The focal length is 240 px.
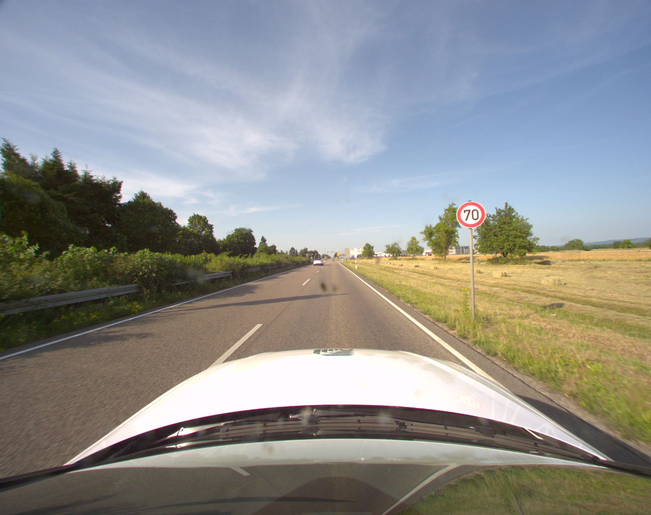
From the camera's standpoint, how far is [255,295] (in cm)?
1003

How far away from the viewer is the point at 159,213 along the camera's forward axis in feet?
110

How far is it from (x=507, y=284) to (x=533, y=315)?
8.53m

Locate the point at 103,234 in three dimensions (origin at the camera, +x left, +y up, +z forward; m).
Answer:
(26.31, 2.44, 28.26)

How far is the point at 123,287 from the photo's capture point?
301 inches

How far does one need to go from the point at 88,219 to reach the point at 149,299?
27.6 m

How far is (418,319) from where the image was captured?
5.85 metres

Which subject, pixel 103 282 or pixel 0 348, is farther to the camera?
pixel 103 282

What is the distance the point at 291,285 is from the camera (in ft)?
45.3

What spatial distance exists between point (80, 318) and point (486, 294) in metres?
14.4

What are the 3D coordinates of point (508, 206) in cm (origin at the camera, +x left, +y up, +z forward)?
(-2172, 593, 2972)

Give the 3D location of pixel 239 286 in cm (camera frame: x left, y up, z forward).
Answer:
(505, -166, 1355)

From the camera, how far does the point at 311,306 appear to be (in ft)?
25.1

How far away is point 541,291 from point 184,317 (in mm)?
14336

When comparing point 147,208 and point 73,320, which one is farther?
point 147,208

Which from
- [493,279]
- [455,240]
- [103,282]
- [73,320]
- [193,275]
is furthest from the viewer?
[455,240]

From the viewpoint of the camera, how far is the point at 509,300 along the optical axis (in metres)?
9.91

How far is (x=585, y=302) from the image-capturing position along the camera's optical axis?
8836 millimetres

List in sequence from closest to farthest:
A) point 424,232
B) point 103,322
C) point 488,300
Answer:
point 103,322 → point 488,300 → point 424,232

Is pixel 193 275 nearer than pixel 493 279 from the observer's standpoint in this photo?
Yes

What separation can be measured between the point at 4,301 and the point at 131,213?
33607mm

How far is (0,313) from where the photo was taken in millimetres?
4815

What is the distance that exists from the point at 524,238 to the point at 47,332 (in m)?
36.3
